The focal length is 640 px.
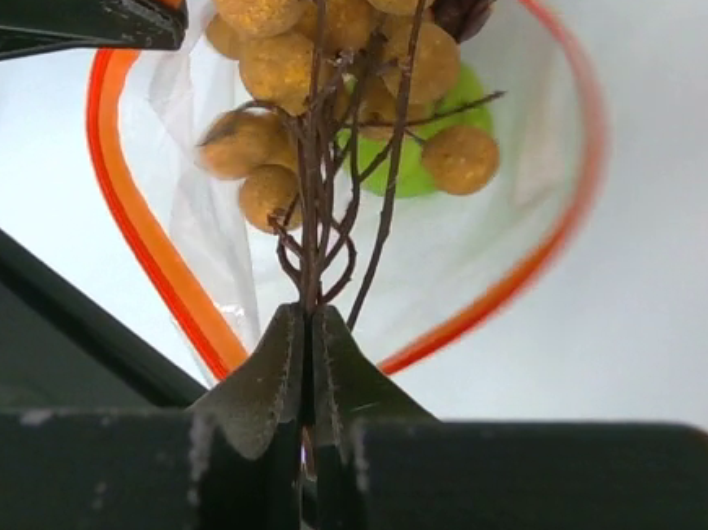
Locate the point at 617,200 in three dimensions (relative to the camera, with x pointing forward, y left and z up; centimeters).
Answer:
(36.0, -14.5, 3.7)

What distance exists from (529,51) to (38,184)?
35.6 centimetres

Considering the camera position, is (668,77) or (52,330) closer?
(668,77)

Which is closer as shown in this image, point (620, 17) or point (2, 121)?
point (620, 17)

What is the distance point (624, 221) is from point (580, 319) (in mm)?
60

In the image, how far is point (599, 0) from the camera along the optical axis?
1.141 feet

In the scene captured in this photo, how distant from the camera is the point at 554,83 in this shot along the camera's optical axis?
14.15 inches

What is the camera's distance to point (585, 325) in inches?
14.73

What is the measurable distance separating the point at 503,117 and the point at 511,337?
128 mm

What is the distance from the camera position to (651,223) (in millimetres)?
358

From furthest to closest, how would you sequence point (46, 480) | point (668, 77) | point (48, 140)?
point (48, 140) > point (668, 77) > point (46, 480)

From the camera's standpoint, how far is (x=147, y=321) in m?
0.45

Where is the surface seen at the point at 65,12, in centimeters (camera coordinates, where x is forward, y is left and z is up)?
(16.2, 7.8, 6.8)

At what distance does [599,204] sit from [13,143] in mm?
411

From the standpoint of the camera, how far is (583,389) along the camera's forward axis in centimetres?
37.9

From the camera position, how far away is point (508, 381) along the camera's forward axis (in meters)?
0.39

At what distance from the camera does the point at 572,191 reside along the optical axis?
36.6 centimetres

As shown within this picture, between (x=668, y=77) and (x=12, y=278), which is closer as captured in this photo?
(x=668, y=77)

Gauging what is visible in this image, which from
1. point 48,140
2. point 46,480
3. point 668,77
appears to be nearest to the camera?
point 46,480

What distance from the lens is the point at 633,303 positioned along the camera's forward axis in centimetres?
36.6

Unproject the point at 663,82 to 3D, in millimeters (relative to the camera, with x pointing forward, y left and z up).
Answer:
(346, -165, 99)

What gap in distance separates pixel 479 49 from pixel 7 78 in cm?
34.6
